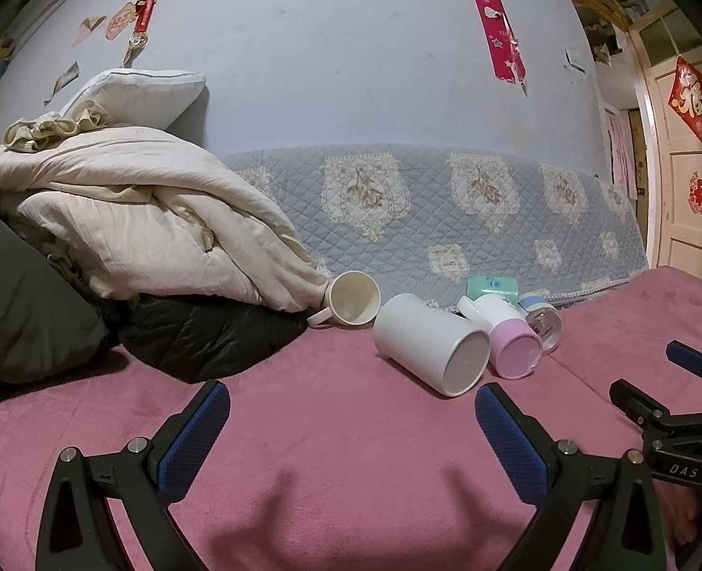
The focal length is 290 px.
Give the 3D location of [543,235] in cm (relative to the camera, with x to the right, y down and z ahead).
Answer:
(49.3, -13.4, 62.4)

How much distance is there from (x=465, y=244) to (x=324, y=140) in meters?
0.425

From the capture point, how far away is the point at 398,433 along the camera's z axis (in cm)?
21.4

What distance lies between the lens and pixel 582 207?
636 millimetres

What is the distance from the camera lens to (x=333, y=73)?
625 mm

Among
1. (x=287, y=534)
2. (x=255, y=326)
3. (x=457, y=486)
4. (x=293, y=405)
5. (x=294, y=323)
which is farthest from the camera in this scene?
(x=294, y=323)

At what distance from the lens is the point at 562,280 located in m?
0.600

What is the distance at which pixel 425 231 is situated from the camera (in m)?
0.615

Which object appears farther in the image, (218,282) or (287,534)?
(218,282)

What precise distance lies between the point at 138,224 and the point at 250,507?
30.8cm

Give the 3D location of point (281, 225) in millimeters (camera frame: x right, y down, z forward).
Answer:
(-104, -91, 423)

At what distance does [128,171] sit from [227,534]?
15.05 inches

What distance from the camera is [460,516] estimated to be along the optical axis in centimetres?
12.6

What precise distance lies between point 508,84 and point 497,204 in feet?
1.483

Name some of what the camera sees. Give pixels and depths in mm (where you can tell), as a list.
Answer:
- door [688,195]
- black jacket [200,335]: 293 mm
- pink-and-white mug [513,345]: 284 mm
- white mug [430,345]: 262 mm
- blue band [544,319]
- pillow [139,98]: 357 mm

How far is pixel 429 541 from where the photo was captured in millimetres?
110

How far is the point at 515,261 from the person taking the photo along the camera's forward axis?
609 mm

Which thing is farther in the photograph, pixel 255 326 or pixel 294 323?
pixel 294 323
